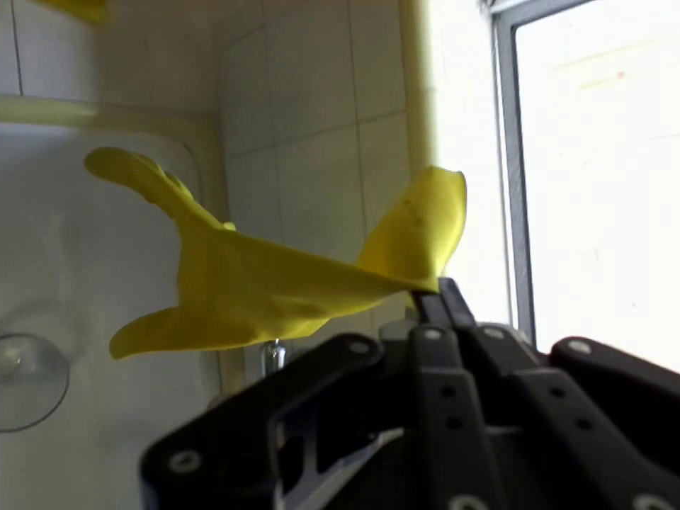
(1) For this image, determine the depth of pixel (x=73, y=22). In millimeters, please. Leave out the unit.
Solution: 455
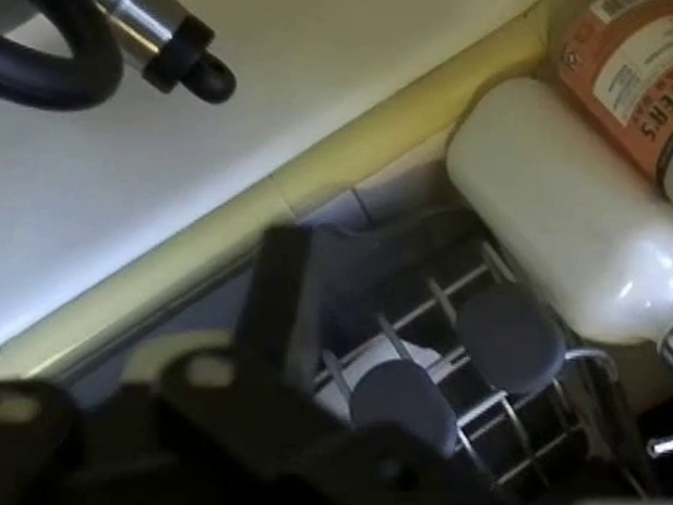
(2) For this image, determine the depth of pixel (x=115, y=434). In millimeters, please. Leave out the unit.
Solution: 117
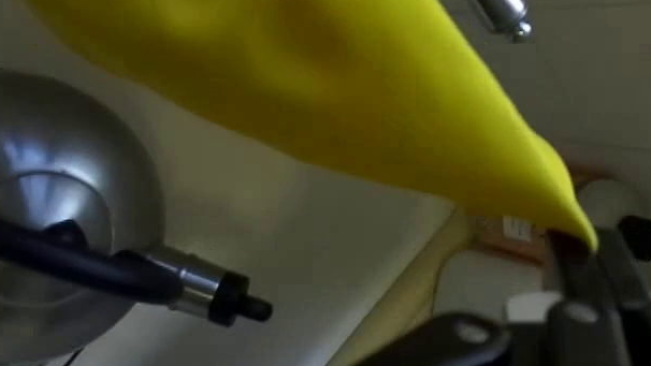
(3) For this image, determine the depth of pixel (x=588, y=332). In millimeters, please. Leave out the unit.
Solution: 115
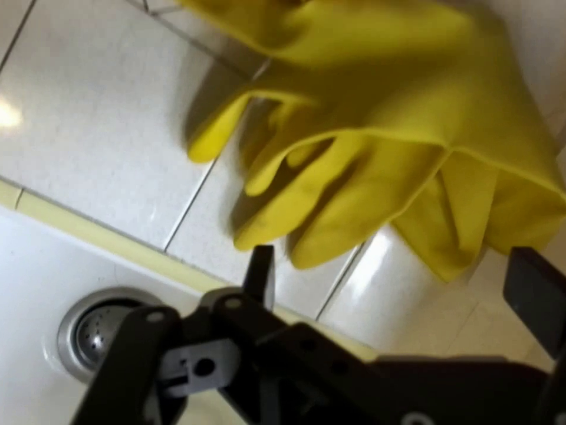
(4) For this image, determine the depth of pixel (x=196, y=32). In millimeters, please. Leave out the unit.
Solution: 238
